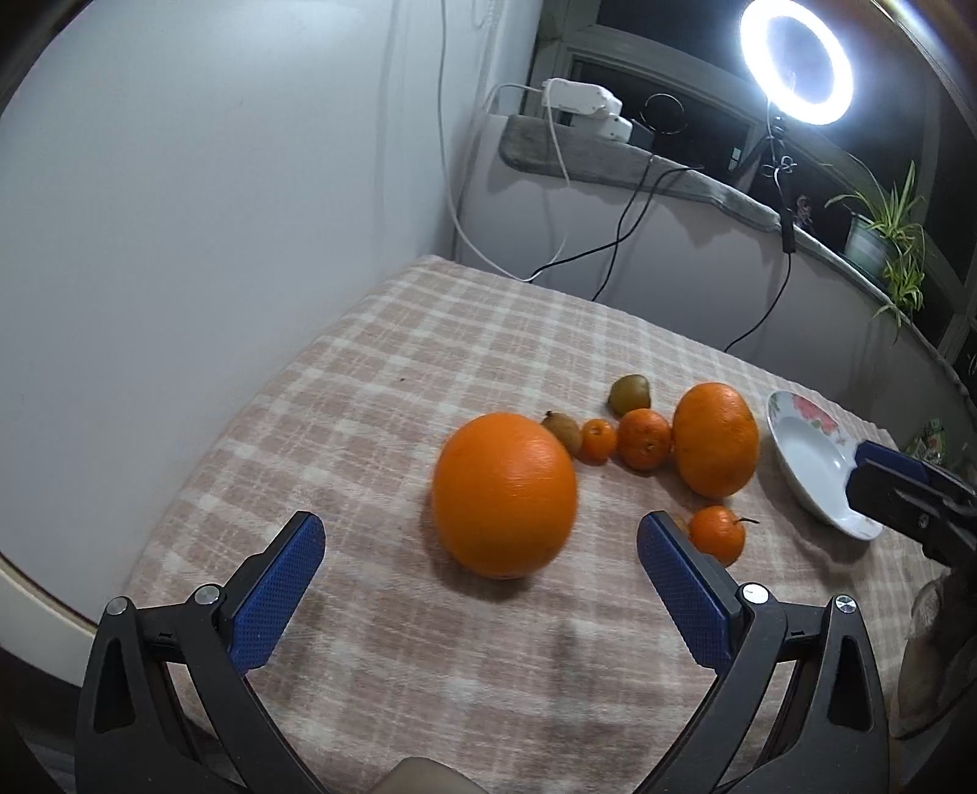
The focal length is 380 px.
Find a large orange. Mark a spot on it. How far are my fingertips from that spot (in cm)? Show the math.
Where the fingertips would meet: pixel (480, 503), depth ≈ 13.1 cm
Large orange: pixel (504, 489), depth ≈ 13.3 cm
Ahead = object depth − fingertip depth = 13.3 − 13.1 = 0.2 cm
Right of the fingertips ≈ 0.9 cm
Down from the fingertips ≈ -0.5 cm
Distance = √(ahead² + right² + down²) = √(0.2² + 0.9² + (-0.5)²) = 1.0 cm
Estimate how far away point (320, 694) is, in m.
0.105
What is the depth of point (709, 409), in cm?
19.0
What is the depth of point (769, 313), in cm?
47.3
